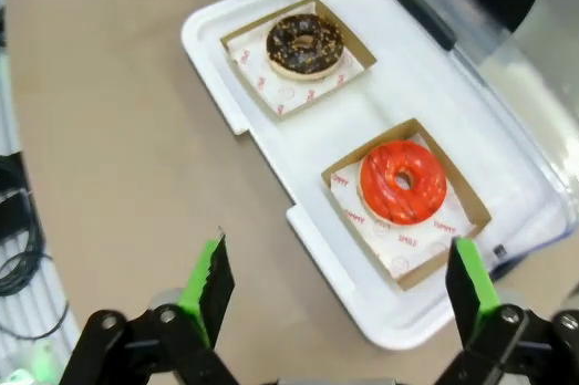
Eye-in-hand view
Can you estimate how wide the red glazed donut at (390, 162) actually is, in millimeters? 92mm
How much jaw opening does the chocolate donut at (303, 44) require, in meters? 0.091m
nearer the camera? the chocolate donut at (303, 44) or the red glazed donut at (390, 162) the red glazed donut
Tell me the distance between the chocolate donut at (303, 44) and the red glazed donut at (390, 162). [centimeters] 17.7cm
